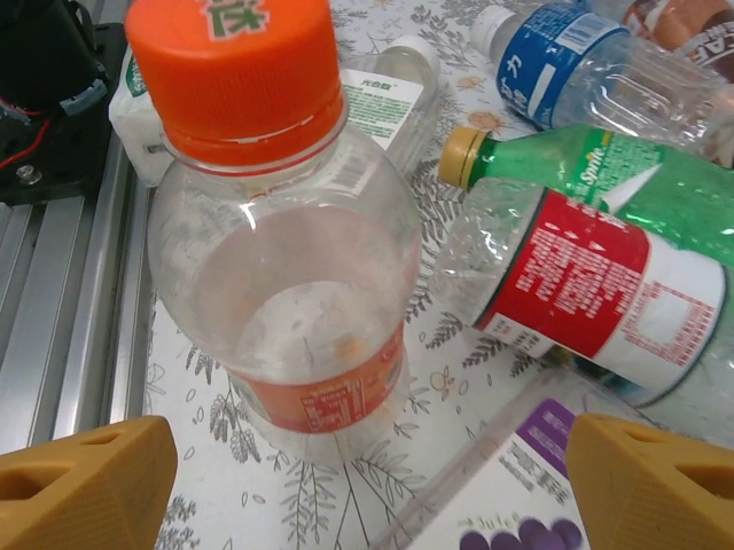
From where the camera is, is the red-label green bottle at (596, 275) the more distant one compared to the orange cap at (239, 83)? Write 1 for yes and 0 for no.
1
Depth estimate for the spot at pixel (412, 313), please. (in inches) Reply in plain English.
From the lens, the spot at pixel (412, 313) is about 8 inches away.
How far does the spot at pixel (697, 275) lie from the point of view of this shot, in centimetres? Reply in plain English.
The spot at pixel (697, 275) sits 15 centimetres from the camera.
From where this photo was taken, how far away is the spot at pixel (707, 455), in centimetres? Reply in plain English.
The spot at pixel (707, 455) appears at a camera distance of 7 centimetres.
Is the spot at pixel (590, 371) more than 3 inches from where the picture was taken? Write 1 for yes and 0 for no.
1
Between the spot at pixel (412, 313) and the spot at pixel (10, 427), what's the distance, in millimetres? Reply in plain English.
The vector from the spot at pixel (412, 313) to the spot at pixel (10, 427) has a length of 178 millimetres.
